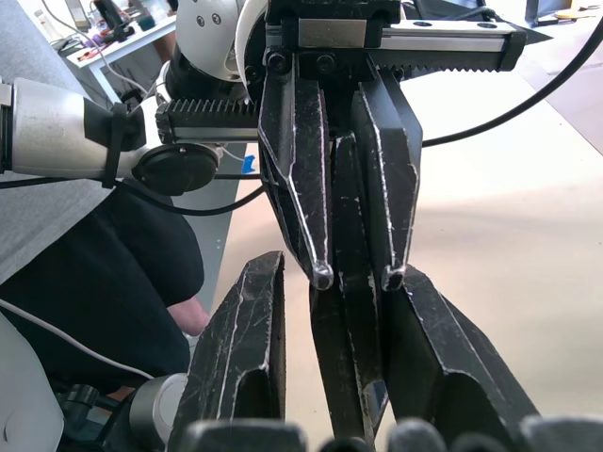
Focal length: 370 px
**Question:** farther from camera: the spot at pixel column 53, row 198 or the spot at pixel column 338, row 383?
**Answer:** spot at pixel column 53, row 198

**Question:** Estimate, in the real 3D scene, the distance from the spot at pixel column 123, row 255 to the spot at pixel column 520, row 214. In inches, please.
**Answer:** 24.4

**Question:** Q: distance between the spot at pixel column 323, row 320 and the spot at pixel column 162, row 175 in inches?
**Answer:** 9.1

**Question:** How far apart are the spot at pixel column 338, row 383 and the spot at pixel column 53, row 198 in real space, point to point in inches?
**Answer:** 21.5

**Question:** Find the depth of the spot at pixel column 162, row 175. In inches, please.
**Answer:** 10.8

**Question:** Give the depth of the spot at pixel column 520, row 214 relative to the camera. In inches, please.
**Answer:** 13.0

